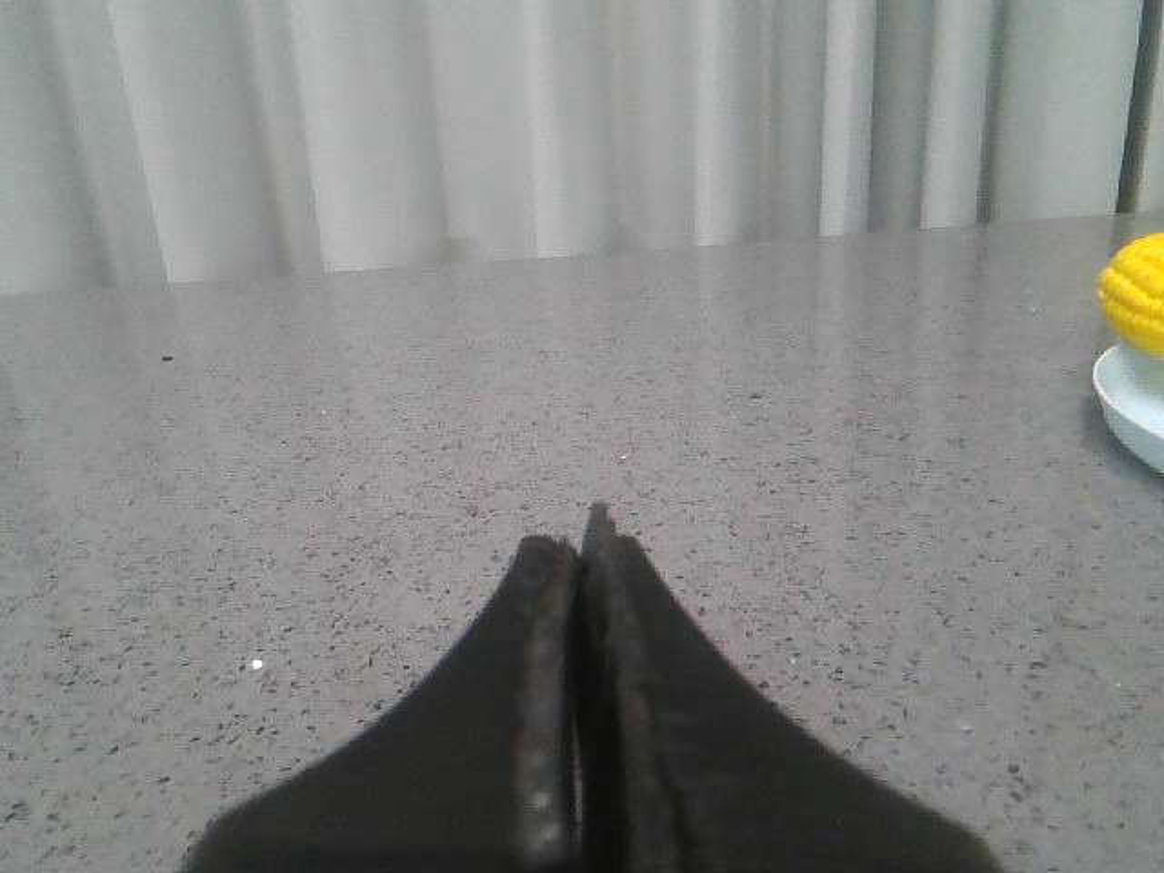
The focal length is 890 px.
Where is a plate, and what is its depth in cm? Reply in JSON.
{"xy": [1130, 377], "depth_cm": 38.5}
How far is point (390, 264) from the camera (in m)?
0.739
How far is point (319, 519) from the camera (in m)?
0.341
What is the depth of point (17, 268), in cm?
73.0
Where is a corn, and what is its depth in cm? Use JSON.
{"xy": [1133, 277], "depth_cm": 37.5}
